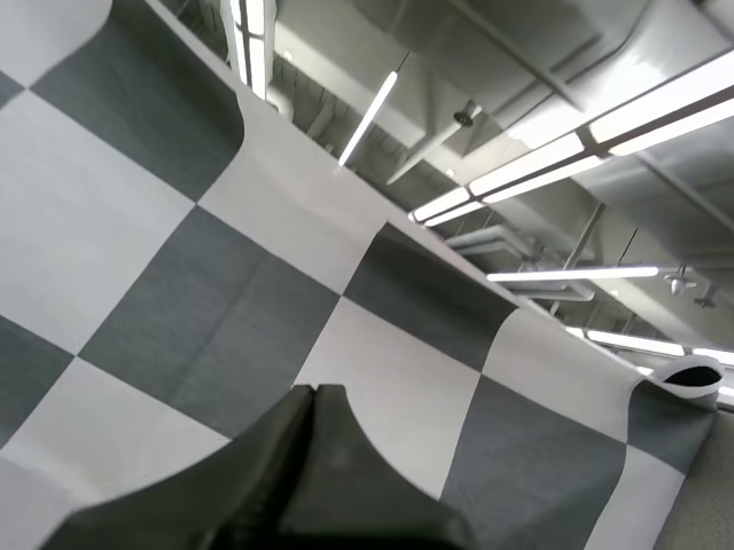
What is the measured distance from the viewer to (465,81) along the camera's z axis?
277.8cm

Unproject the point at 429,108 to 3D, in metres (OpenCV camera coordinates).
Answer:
(0.494, -1.420, 3.670)

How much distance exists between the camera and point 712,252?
114.50 inches

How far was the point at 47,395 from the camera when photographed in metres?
0.31

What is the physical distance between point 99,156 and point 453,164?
13.795 ft

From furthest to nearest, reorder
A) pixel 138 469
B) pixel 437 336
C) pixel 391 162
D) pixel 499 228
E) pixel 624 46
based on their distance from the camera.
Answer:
pixel 391 162, pixel 499 228, pixel 624 46, pixel 437 336, pixel 138 469

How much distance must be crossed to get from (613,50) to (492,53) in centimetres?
62.9

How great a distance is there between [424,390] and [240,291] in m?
0.18

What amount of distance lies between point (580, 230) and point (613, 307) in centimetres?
104.5

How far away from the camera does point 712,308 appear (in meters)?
3.51

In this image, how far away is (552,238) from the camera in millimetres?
4191

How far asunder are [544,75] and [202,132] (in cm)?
247.7

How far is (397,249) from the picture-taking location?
413 millimetres

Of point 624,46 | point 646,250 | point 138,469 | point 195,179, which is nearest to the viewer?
point 138,469

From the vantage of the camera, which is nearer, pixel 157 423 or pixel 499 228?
pixel 157 423

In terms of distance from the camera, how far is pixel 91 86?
1.151ft

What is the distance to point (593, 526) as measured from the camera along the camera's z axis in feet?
1.35

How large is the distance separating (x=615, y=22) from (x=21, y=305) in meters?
2.39

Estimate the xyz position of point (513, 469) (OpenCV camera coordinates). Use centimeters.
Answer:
(13.1, 17.4, 40.3)

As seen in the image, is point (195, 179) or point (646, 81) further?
point (646, 81)

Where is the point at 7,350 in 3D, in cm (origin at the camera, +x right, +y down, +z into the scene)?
(-25.2, 4.9, 30.6)

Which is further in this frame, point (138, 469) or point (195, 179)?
point (195, 179)

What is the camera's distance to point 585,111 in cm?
243.6
